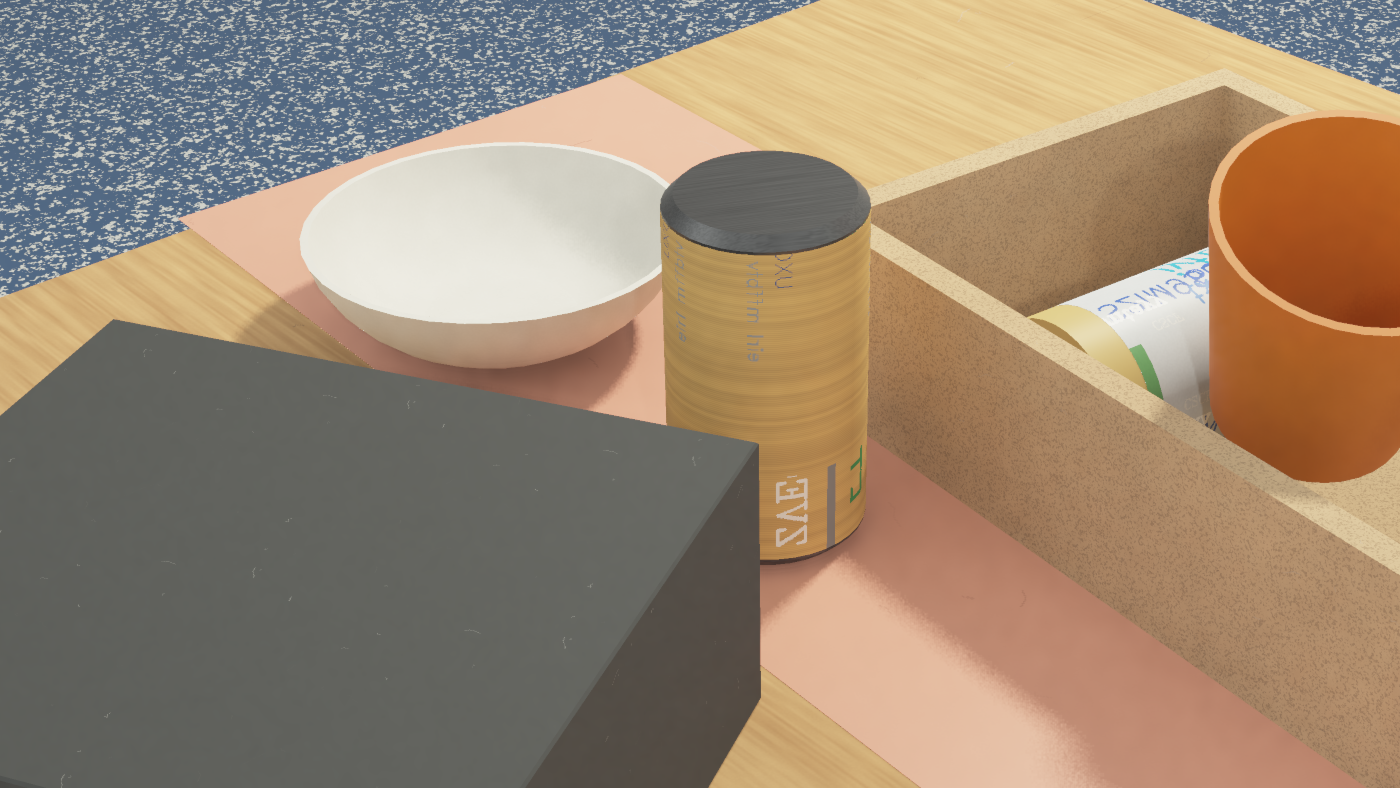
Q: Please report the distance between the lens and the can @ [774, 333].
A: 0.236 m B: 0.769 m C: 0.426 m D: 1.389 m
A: B: 0.769 m
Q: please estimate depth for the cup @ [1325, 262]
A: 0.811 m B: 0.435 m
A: A: 0.811 m
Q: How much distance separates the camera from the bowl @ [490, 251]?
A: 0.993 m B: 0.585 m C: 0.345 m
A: A: 0.993 m
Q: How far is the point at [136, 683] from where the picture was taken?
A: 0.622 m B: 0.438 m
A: A: 0.622 m
